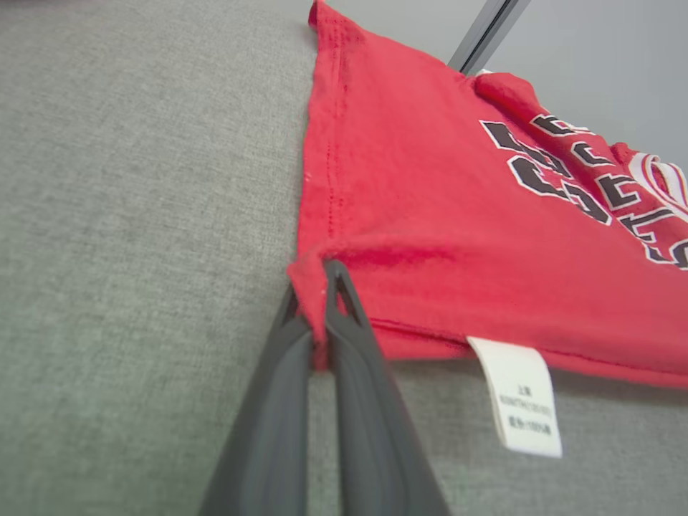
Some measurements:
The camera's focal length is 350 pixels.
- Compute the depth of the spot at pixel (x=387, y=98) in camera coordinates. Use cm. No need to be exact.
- roughly 22 cm
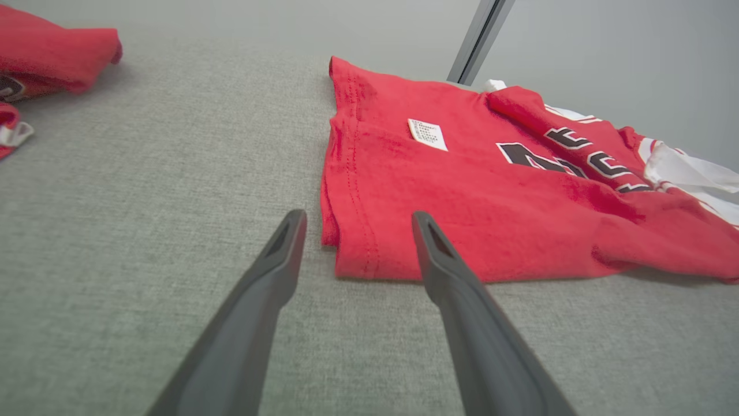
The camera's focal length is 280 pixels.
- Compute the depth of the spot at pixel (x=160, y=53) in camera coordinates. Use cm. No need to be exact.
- roughly 25 cm
